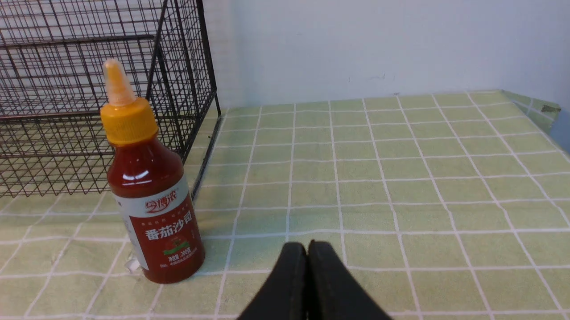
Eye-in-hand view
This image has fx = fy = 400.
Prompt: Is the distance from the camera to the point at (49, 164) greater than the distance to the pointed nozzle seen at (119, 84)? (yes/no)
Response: yes

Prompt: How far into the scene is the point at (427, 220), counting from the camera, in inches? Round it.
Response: approx. 14 in

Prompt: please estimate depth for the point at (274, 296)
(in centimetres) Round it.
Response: approx. 8 cm

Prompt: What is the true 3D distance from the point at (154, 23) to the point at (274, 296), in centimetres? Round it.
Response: approx. 50 cm

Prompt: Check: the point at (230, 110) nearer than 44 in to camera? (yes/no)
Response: yes

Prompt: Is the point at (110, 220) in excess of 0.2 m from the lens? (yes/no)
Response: yes

